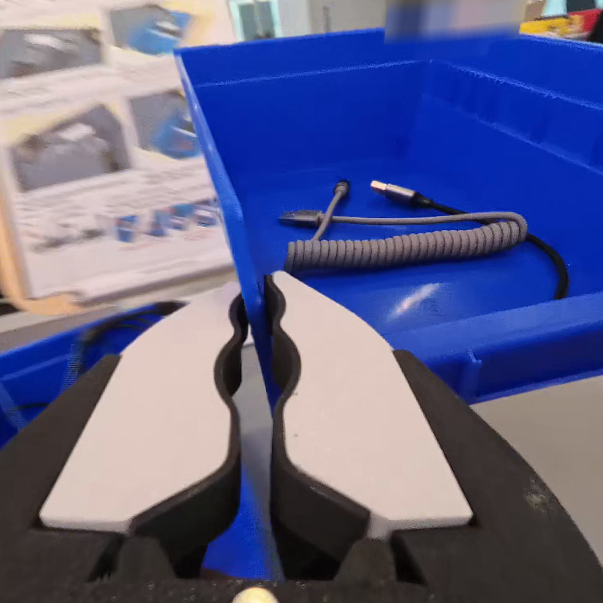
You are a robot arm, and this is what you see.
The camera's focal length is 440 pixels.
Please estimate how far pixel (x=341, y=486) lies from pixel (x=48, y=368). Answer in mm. About 447 mm, straight-line.
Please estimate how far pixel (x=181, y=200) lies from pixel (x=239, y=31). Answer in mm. About 1655 mm, straight-line.
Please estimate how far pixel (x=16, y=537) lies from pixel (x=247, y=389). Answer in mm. About 426 mm, straight-line.
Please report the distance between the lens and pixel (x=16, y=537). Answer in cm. Close to 6 cm.
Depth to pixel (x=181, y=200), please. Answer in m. Roughly 0.47 m.
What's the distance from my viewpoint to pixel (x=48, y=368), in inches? About 17 in.
